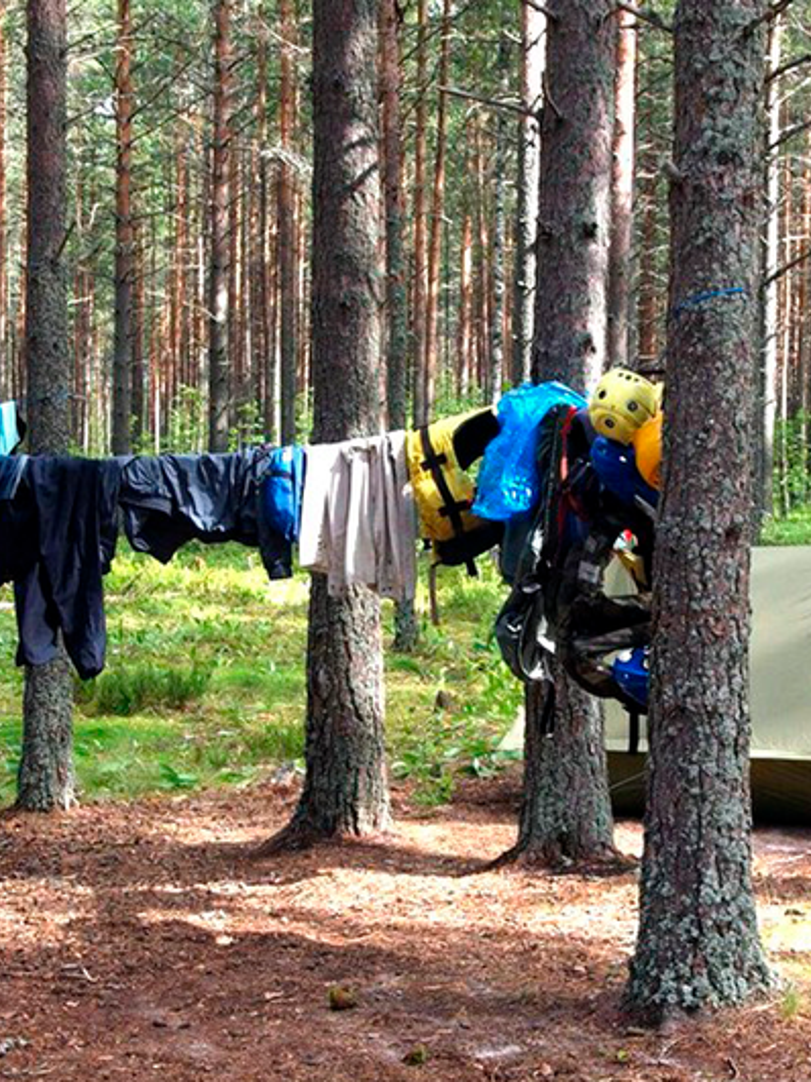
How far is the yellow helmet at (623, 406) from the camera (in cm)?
632.4
